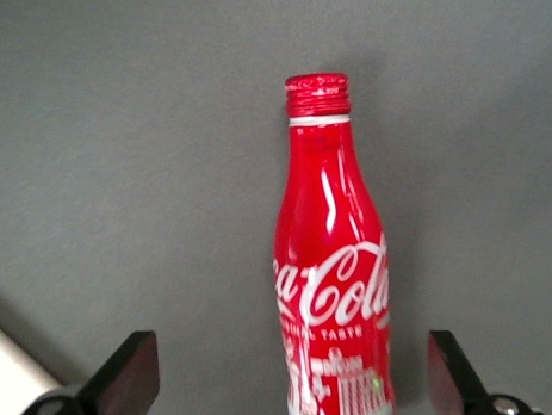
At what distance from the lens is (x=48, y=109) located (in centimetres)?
22.9

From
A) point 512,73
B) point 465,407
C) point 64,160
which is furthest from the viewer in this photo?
point 64,160

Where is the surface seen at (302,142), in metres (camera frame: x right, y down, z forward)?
(0.010, -0.026, 0.179)

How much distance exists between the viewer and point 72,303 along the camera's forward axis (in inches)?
9.77

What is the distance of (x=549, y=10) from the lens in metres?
0.21

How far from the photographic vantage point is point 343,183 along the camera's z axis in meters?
0.18

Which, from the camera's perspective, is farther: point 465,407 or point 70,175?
point 70,175

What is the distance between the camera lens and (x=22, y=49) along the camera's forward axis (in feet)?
0.73

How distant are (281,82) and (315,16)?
0.04 metres

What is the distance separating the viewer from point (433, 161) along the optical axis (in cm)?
22.4

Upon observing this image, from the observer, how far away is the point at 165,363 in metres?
0.25

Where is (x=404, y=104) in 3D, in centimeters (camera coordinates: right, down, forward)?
(6.3, -5.1, 21.9)

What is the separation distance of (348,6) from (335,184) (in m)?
0.10

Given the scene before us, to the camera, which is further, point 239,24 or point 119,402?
point 239,24

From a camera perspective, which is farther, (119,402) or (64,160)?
(64,160)

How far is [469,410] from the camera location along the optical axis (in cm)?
10.0

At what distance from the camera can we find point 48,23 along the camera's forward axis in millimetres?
221

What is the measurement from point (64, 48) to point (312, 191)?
5.58 inches

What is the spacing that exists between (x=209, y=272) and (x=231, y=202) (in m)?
0.04

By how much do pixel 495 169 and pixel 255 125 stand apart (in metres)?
0.12

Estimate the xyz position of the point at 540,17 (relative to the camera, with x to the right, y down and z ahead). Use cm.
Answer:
(12.9, -9.3, 20.7)

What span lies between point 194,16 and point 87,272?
0.456 ft

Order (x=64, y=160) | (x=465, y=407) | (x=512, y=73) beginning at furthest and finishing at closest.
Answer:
1. (x=64, y=160)
2. (x=512, y=73)
3. (x=465, y=407)
